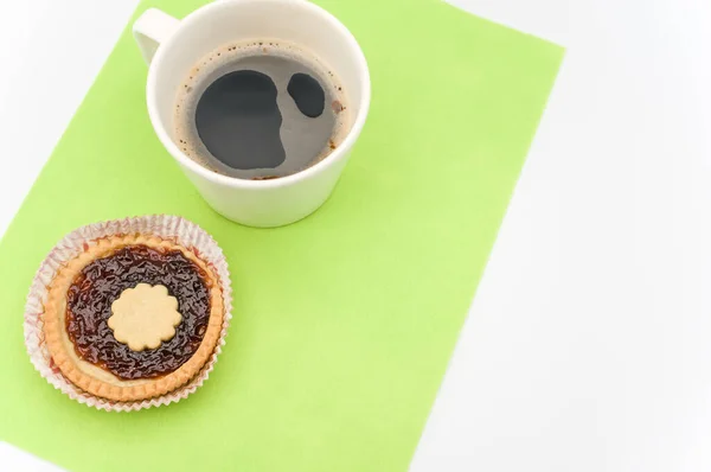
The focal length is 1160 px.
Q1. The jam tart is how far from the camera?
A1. 426 millimeters.

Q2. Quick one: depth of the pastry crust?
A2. 426 millimeters.

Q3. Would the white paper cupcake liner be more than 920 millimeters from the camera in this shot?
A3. No.

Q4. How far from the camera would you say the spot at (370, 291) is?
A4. 453 millimeters.

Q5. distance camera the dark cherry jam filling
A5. 433 millimeters.

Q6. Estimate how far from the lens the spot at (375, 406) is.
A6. 442 millimeters.

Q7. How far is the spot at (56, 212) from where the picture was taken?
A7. 455 millimeters.

